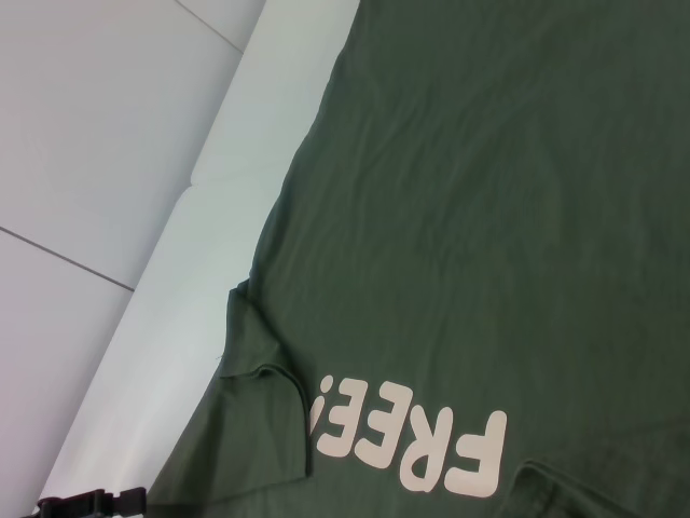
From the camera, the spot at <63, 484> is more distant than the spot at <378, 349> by 11.3 inches.
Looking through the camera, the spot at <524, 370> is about 14.1 inches away.
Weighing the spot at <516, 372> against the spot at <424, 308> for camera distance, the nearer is the spot at <516, 372>.
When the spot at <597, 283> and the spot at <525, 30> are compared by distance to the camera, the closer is the spot at <597, 283>.
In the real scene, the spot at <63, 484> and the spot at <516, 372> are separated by 23.3 inches, point to point.
